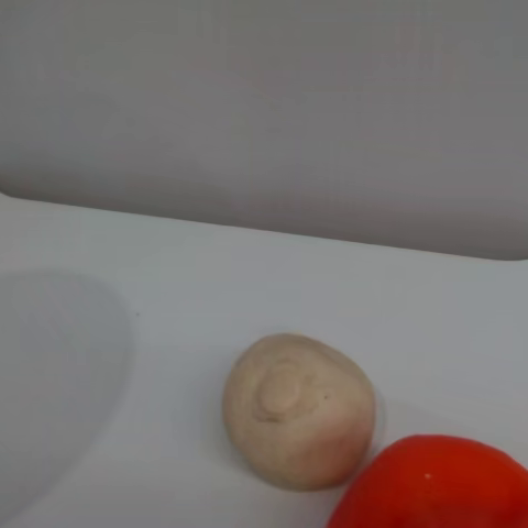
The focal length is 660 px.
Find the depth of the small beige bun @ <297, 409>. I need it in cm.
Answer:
~24.7cm
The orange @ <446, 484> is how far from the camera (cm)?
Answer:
~22.1cm
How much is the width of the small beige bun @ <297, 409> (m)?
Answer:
~0.062m
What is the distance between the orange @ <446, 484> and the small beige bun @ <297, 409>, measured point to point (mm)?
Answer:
~59mm
